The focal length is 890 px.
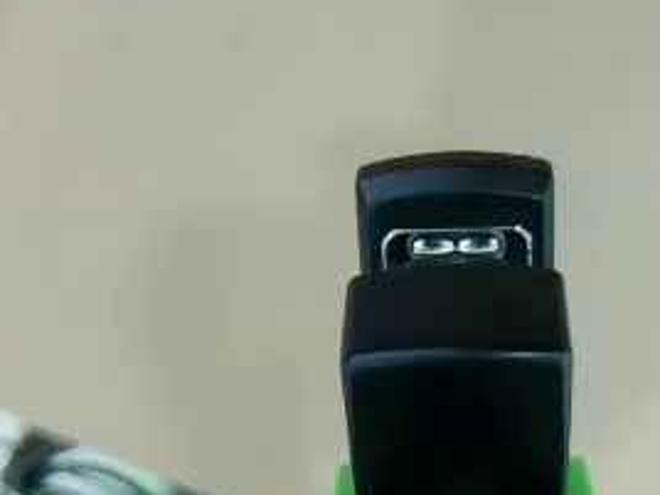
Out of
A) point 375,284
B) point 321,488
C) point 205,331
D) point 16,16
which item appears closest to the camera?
point 375,284

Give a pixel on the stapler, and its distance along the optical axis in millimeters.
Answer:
(454,326), 94 millimeters

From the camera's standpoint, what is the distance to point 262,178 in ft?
1.069

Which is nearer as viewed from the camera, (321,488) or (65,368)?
(65,368)

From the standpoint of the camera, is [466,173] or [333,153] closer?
[466,173]

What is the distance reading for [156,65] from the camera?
0.305 metres

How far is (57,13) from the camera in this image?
11.65 inches

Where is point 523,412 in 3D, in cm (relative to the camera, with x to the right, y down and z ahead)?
(2.1, 1.8, 9.4)

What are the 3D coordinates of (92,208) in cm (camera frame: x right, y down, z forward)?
(-9.0, -1.5, 33.1)

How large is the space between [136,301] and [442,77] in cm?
14.7

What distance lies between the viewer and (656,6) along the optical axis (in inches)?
11.58

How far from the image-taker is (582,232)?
33.8 cm

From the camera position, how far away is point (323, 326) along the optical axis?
0.357 meters

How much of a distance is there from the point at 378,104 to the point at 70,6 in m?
0.114

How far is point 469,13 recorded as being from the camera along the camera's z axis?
297 mm

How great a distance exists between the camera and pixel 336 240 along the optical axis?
33.9 cm

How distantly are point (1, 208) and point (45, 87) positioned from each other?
0.053 meters

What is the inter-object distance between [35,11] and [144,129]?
2.28 inches
